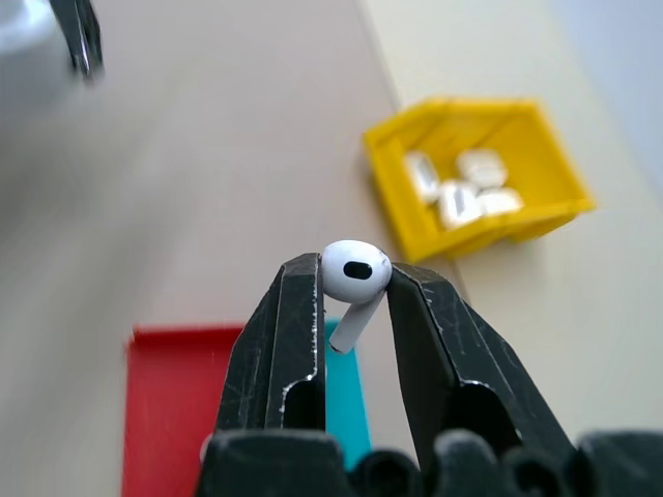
**Compute the depth of the spot at pixel <314, 355> in camera coordinates.**
Around 6.2 cm.

**Please tell me the depth of the spot at pixel <477, 257> as seen from the camera.**
Around 36.9 cm.

**Please give distance of the spot at pixel <314, 355> from the spot at pixel <477, 257>.**
Around 33.7 cm.

**distance the spot at pixel <268, 326> and the spot at pixel <614, 115>**
Around 68.4 cm.

**how far between the spot at pixel <510, 246> and the spot at pixel <363, 199>**
Around 15.6 cm.

**does the spot at pixel <268, 326> exceed 4 cm in distance from the camera**
Yes.

**Estimate how far from the lens the spot at pixel <363, 199> is.**
Around 35.0 cm.

**Identify the one closer to the camera: the spot at pixel <510, 246> or the spot at pixel <482, 354>.**
The spot at pixel <482, 354>.

